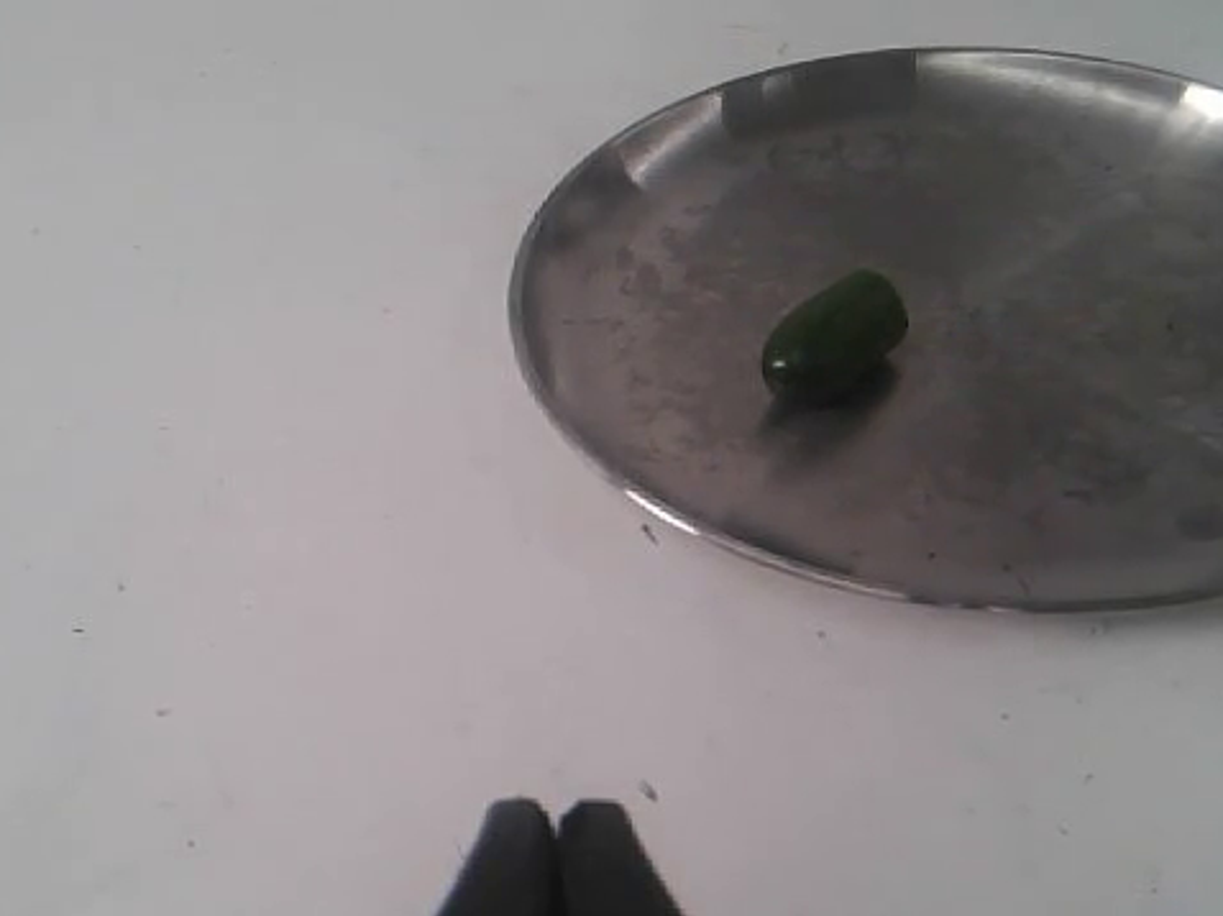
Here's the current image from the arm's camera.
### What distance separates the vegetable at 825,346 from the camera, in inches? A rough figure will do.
13 inches.

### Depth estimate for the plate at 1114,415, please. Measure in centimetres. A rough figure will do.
32 centimetres.

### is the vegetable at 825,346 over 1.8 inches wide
No.

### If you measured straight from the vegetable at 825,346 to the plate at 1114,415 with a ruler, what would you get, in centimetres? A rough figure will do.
7 centimetres.

